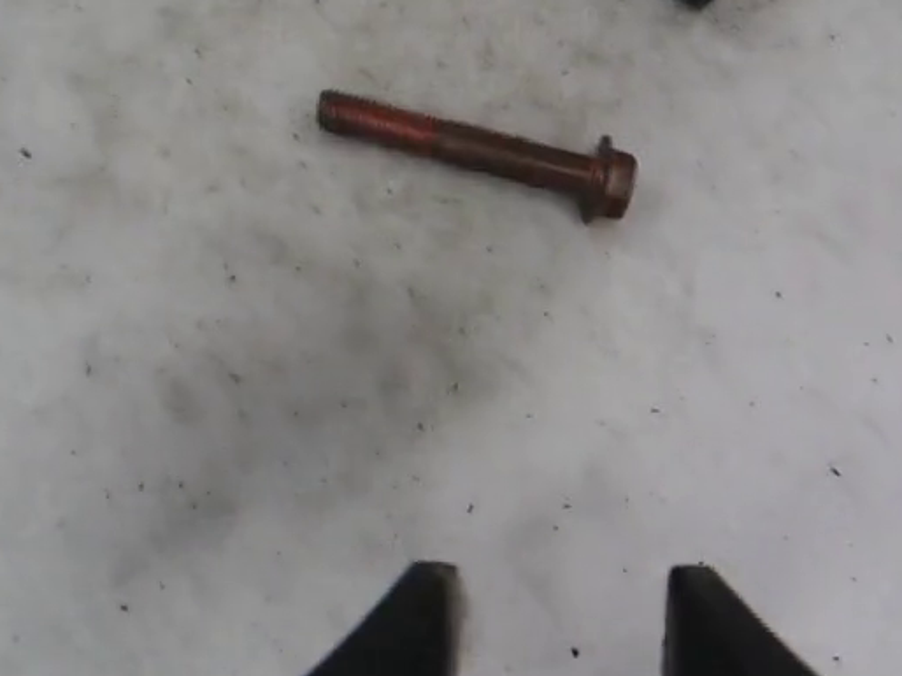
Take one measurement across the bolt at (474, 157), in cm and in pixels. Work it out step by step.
Real size ≈ 7.1 cm
Edges: (333, 134), (634, 184)
Size in the image = √((634 − 333)² + (184 − 134)²) = 305 px
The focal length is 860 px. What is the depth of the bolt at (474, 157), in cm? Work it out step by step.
Distance from the camera = focal length × real size / size in the image = 860 × 7.1 / 305 = 20.0 cm
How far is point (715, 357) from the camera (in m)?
0.215
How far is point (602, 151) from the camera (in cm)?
20.8
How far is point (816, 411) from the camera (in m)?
0.218
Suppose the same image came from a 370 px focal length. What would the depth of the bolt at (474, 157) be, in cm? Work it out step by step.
Distance from the camera = focal length × real size / size in the image = 370 × 7.1 / 305 = 8.6 cm
